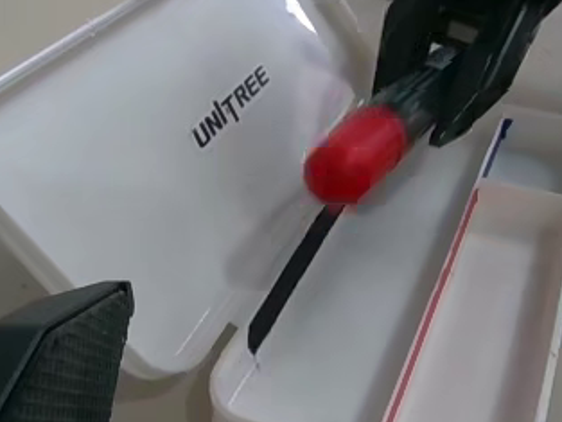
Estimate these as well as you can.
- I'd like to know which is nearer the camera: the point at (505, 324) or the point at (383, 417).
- The point at (383, 417).
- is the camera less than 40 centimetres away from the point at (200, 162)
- Yes.
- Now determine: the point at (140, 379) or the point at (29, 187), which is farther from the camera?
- The point at (140, 379).
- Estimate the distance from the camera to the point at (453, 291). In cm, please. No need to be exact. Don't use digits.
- Twenty-four centimetres.
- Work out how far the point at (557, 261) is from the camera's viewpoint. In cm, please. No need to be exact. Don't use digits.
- Twenty-five centimetres.
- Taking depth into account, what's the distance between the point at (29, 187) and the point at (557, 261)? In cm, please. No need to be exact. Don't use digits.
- Eighteen centimetres.
